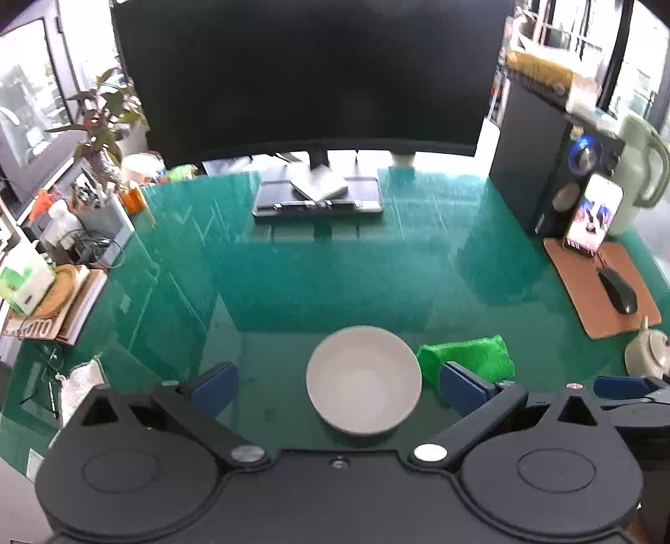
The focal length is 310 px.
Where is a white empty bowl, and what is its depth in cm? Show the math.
Pixel: (364, 378)
Edges: (308, 395), (419, 366)
Apparent size = sqrt((419 - 308)^2 + (395 - 366)^2) = 115 px
True size ≈ 11.4 cm
Distance = focal length * true size / apparent size = 310 * 11.4 / 115 = 30.7 cm
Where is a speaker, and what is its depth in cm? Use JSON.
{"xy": [548, 167], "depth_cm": 38.5}
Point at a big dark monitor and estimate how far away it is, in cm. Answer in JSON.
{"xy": [319, 76], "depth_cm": 34.5}
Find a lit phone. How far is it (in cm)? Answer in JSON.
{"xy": [591, 220], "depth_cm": 39.3}
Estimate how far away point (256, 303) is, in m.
0.40
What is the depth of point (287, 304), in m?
0.40
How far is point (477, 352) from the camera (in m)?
0.33
